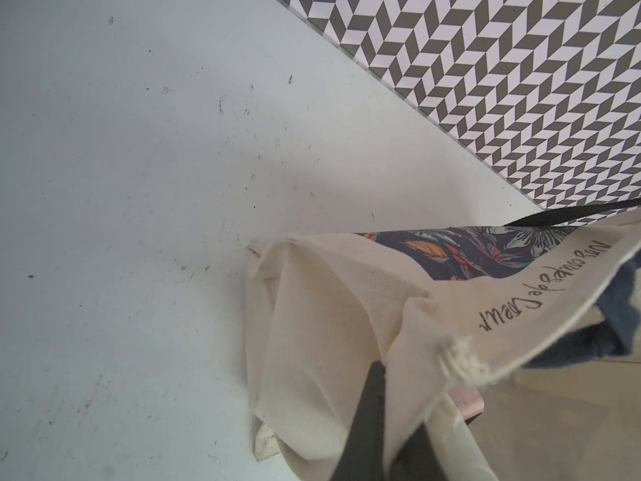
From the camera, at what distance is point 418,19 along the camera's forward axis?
342 mm

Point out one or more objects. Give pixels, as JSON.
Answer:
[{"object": "pink sharpener", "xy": [469, 401]}]

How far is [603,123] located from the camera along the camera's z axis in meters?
0.37

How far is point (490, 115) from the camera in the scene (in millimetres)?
408

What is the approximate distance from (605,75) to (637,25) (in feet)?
0.18

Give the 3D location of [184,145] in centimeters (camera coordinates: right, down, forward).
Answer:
(-12.3, -8.2, 26.8)

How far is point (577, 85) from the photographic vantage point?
340 millimetres

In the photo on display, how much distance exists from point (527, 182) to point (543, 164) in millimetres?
46

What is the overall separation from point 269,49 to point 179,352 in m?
0.32

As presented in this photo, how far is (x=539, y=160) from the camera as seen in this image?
45.1 centimetres

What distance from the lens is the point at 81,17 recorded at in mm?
259

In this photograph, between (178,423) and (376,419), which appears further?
(178,423)

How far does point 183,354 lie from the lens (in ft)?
0.72

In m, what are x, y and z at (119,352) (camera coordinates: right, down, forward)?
(-0.137, 0.073, 0.204)

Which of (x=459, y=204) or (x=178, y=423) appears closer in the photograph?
(x=178, y=423)

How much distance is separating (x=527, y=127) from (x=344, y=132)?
12.35 inches

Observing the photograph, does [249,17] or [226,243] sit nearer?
[226,243]

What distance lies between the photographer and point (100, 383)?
0.20m
